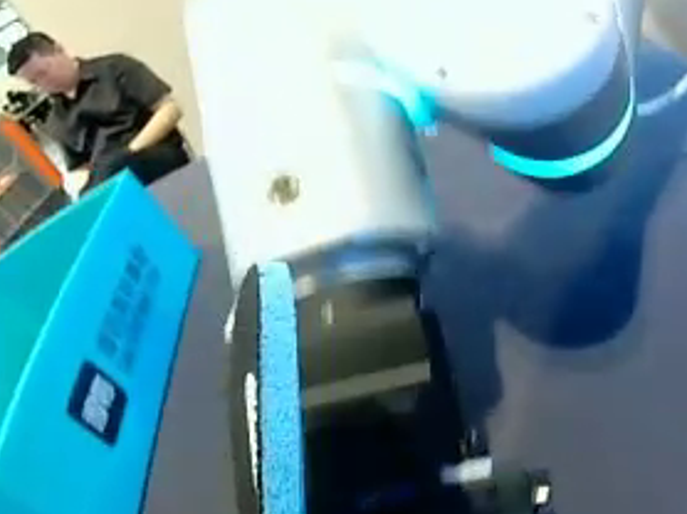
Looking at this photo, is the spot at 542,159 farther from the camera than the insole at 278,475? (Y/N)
Y

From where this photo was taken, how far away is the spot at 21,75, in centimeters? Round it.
148 cm

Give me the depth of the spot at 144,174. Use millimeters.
1705 mm

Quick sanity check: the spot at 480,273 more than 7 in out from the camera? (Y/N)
Y

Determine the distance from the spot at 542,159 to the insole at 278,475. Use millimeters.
218 mm

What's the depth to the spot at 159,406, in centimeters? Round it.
44 cm

